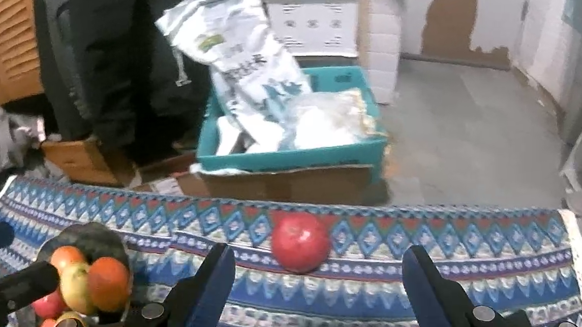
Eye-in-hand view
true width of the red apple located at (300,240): 6.7 cm.
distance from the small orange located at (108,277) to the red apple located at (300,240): 23.1 cm.
